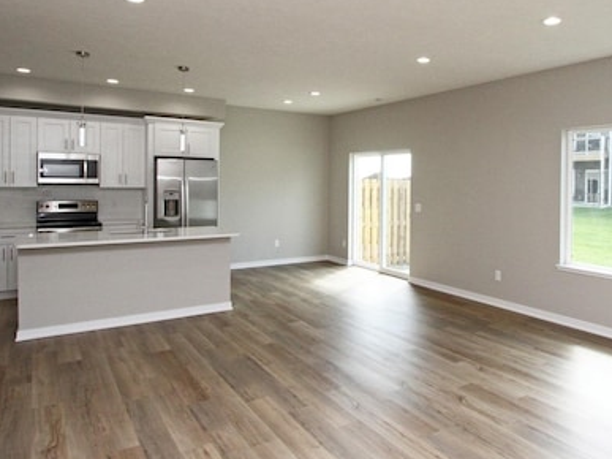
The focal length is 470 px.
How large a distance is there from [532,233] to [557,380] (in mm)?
2120

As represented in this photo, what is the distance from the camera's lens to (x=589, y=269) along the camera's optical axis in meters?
4.57

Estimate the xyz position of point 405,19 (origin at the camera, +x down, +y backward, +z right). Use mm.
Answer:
(-1680, -3571, 802)

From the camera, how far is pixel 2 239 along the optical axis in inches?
256

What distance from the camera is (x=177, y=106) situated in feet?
24.0

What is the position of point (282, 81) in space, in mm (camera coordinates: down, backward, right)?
(-1917, -6043, -279)

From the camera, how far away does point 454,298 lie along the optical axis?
19.9 ft

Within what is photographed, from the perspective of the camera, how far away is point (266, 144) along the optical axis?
27.8 feet

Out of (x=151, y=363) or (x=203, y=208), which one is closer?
(x=151, y=363)

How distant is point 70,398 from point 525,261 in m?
4.56

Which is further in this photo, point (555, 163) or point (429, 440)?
point (555, 163)

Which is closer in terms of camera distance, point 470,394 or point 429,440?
point 429,440

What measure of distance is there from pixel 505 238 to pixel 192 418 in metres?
4.02

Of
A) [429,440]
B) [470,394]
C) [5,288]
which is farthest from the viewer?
[5,288]

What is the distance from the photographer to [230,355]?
4.36m

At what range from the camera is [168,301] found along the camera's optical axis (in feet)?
18.3

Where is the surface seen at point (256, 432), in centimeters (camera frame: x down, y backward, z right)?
(123, -300, -27)

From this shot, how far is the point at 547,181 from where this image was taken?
4896mm

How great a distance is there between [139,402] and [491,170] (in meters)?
4.48

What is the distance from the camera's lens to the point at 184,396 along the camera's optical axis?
358cm

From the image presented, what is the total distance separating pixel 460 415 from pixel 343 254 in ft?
19.0

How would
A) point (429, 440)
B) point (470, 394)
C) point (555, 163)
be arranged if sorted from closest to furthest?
point (429, 440) < point (470, 394) < point (555, 163)

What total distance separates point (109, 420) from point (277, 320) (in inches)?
89.7
